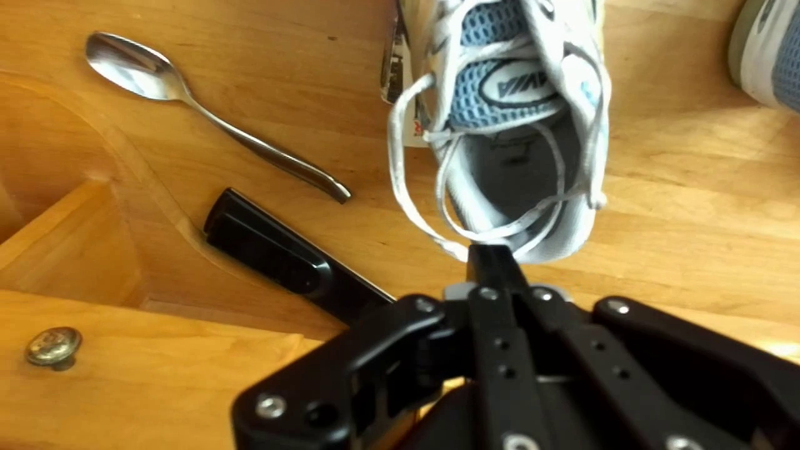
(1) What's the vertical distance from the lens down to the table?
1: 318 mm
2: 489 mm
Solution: 1: 318 mm
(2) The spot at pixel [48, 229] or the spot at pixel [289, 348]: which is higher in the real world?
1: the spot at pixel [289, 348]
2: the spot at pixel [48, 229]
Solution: 1: the spot at pixel [289, 348]
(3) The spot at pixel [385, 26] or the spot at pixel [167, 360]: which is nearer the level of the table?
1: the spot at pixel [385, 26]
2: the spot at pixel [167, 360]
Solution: 1: the spot at pixel [385, 26]
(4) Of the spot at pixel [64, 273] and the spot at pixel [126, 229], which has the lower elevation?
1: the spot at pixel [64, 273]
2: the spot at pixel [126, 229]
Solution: 2: the spot at pixel [126, 229]
